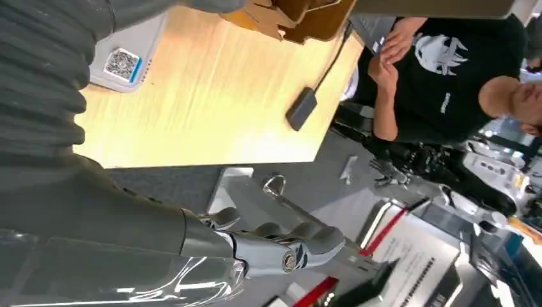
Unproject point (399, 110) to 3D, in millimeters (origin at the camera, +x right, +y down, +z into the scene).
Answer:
(473, -167, 1015)

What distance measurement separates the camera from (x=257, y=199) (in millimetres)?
1635

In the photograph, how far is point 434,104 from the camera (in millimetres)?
957

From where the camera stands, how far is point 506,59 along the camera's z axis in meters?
0.86

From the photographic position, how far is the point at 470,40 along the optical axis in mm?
888

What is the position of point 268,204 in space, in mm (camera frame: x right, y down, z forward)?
(-16, 290, 1622)

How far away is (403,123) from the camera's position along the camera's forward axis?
1.01 meters

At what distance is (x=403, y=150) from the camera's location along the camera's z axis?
6.236ft

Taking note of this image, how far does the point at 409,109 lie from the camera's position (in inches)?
39.26

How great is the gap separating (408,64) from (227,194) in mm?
1211

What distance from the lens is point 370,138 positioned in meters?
2.06

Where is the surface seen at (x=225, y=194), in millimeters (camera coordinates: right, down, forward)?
(-286, 243, 1715)

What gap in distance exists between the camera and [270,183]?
2.13 metres

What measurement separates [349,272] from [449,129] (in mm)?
732
